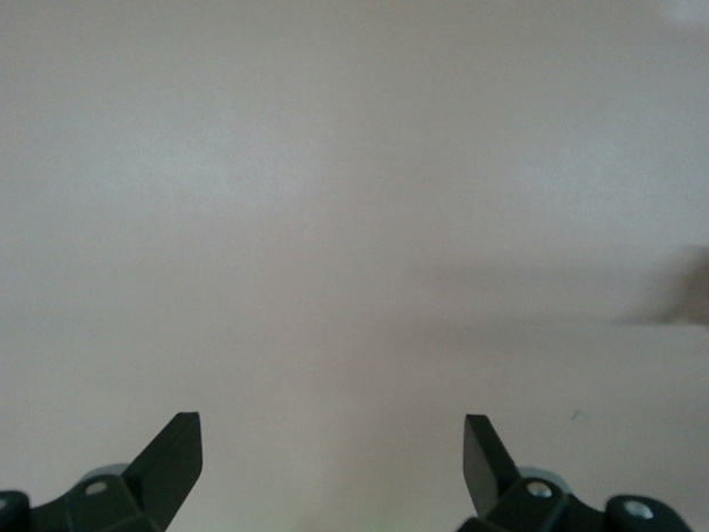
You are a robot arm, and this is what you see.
[INFO] lens-to-surface at (503, 188) distance (inches): 24.9
[INFO] the surface at (661, 442) → the surface at (401, 44) length (inches): 28.2
[INFO] the surface at (401, 44) distance to camera (inches): 23.8
